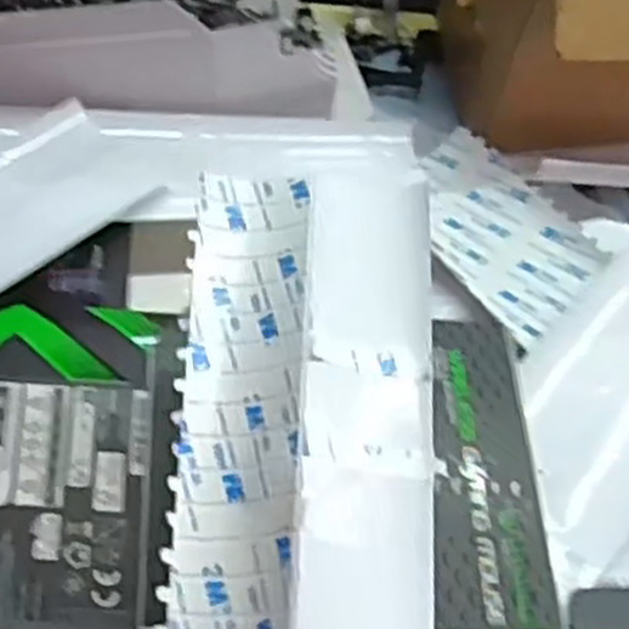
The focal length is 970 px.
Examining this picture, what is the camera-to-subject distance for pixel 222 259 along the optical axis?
1.196ft

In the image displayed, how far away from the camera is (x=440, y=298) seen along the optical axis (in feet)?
1.795

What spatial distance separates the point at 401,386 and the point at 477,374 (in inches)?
6.14

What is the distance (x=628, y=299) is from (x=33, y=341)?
1.031 feet

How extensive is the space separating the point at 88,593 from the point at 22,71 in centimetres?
30.3

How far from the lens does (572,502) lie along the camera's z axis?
47.4cm

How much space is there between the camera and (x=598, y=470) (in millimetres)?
483

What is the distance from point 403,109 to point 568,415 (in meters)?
0.273

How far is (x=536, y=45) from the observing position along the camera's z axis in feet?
1.910

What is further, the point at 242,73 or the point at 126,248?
the point at 242,73

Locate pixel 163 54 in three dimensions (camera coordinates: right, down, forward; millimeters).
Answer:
(-88, -152, 555)

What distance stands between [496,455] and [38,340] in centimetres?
22.2

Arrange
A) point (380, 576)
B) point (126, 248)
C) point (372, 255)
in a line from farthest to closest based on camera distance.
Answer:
point (126, 248) > point (372, 255) > point (380, 576)

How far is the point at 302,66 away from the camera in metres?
0.589

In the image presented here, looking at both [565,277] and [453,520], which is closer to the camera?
[453,520]

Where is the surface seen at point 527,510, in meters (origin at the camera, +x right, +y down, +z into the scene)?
(0.096, 0.089, 0.454)

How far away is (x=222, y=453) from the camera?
331 mm

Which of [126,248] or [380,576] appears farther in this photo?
[126,248]

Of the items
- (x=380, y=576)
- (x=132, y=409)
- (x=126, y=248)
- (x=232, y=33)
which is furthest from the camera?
(x=232, y=33)

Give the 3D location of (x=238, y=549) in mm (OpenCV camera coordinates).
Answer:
(-25, 76, 313)

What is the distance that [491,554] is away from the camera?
43.9 centimetres

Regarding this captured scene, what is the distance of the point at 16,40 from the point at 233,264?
0.257 m

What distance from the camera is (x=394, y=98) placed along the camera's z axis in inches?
27.03
